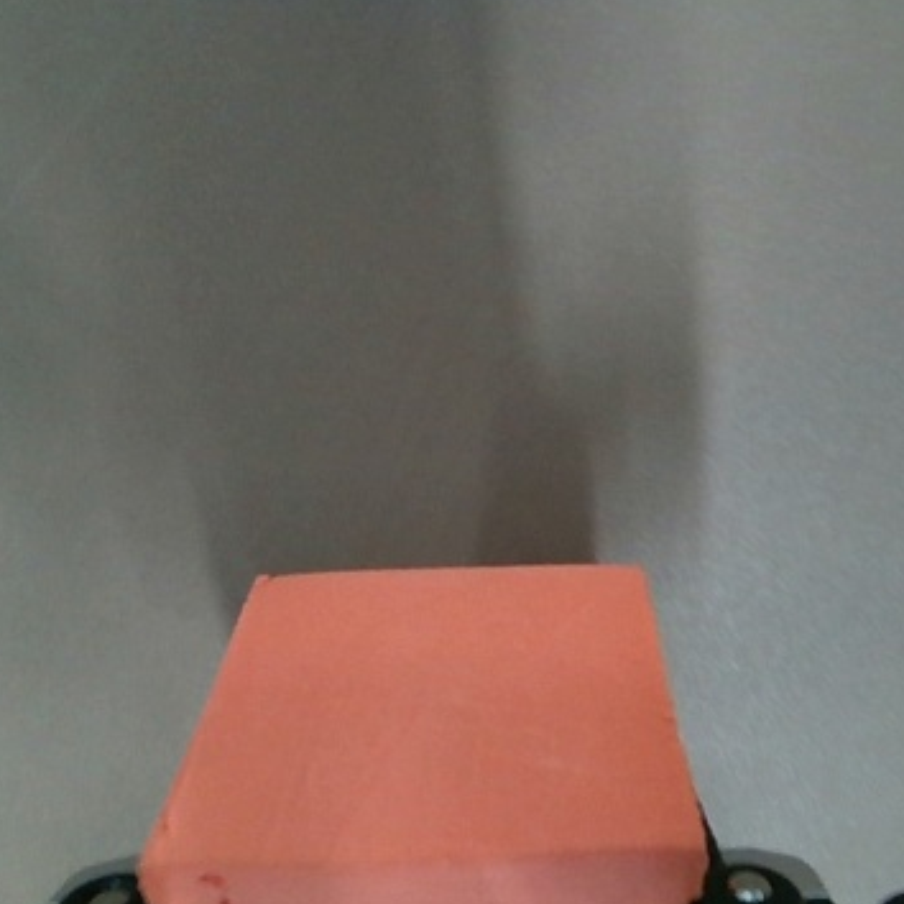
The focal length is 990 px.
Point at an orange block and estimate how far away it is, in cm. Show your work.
Pixel: (430, 836)
Edges: (167, 804), (695, 804)
Apparent size = 695 - 167 = 528 px
Real size ≈ 6.2 cm
Depth = focal length * real size / apparent size = 990 * 6.2 / 528 = 11.6 cm
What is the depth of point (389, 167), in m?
0.176
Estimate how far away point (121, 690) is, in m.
0.198
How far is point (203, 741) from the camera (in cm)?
12.6
